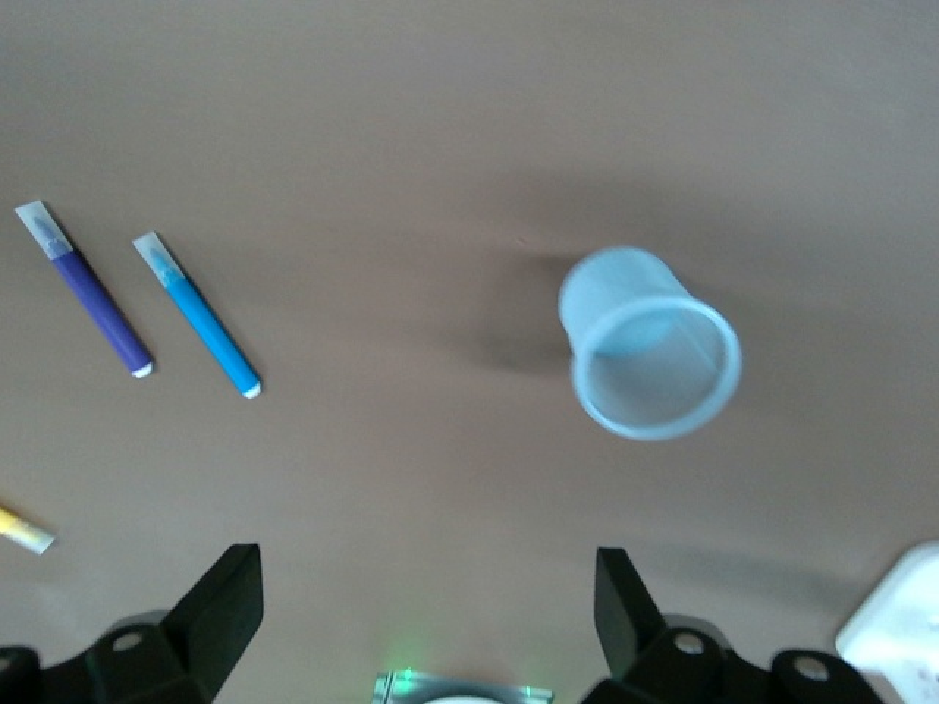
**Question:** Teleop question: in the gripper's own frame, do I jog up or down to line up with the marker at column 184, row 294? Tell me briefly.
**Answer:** Move up.

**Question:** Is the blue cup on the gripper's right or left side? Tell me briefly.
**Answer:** Right!

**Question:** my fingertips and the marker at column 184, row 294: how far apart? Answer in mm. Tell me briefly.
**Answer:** I'd put it at 310 millimetres.

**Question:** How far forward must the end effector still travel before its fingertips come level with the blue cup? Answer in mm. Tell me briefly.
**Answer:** Close to 232 millimetres.

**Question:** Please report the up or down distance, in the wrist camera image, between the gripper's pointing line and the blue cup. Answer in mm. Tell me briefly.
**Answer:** I'd say 29 millimetres up.

